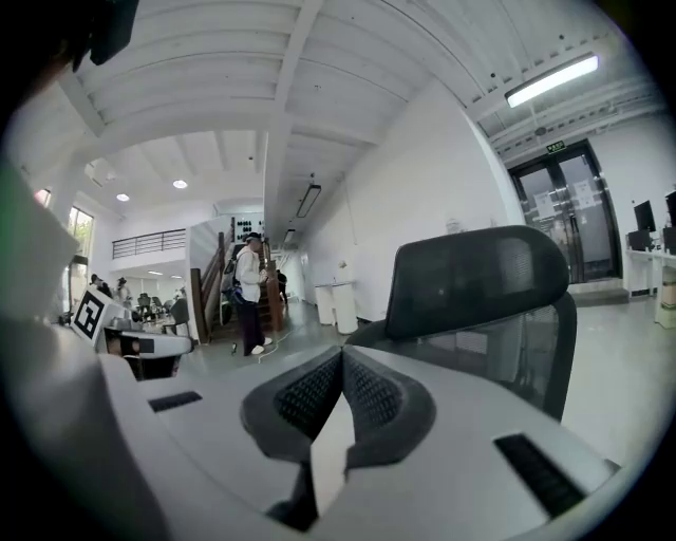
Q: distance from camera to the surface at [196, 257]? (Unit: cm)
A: It's roughly 218.8 cm from the lens.
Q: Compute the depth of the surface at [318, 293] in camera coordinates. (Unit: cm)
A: I'd estimate 257.6 cm.
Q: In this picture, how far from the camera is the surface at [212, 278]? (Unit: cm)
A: Maybe 271.6 cm.
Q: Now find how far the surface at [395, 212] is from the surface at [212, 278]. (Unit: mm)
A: I'd say 3483 mm.
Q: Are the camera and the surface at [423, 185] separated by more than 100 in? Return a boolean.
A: false
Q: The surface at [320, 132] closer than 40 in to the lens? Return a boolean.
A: false
